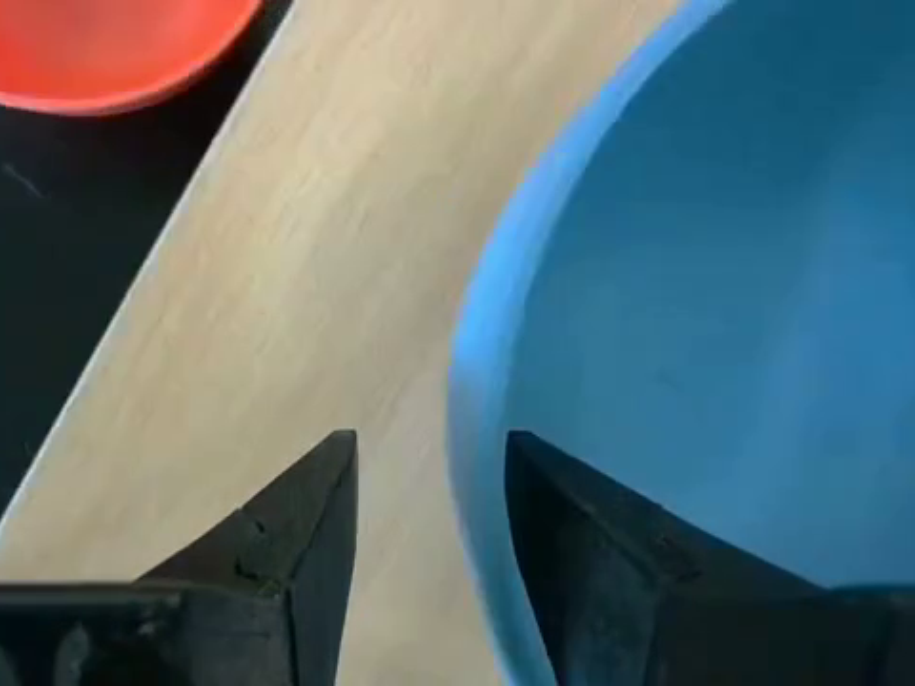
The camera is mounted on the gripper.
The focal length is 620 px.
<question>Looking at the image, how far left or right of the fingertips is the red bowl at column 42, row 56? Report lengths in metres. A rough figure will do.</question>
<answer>Left: 0.14 metres.</answer>
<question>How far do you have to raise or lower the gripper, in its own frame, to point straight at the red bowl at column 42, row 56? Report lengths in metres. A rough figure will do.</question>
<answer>Up: 0.08 metres.</answer>
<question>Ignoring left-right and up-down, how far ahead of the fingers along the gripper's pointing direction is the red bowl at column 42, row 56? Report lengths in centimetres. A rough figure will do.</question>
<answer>17 centimetres.</answer>
